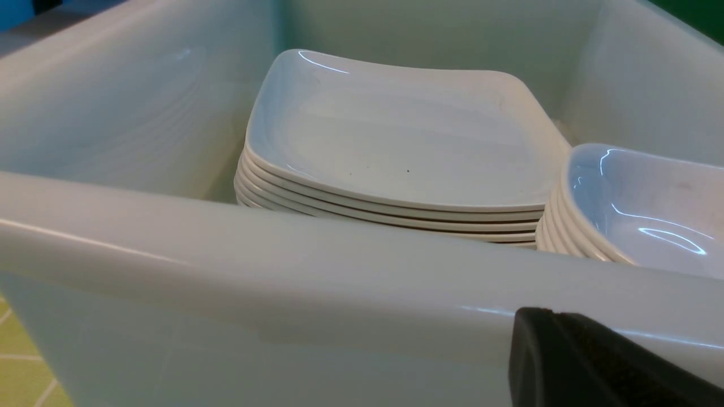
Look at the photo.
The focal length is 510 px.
Out of the surface at column 70, row 105 and the surface at column 362, row 195, closest to the camera is the surface at column 70, row 105.
The picture puts the surface at column 493, row 55 at a depth of 57.9cm.
From where the picture was taken, the surface at column 561, row 34 is about 55.6cm away.
The surface at column 379, row 73 appears at a camera distance of 47.7cm.
For the surface at column 110, row 155 versus the surface at column 331, row 165, the deeper object is the surface at column 331, row 165.
The real-world distance between the surface at column 70, row 105 and the surface at column 493, row 55 is approximately 46.5cm.
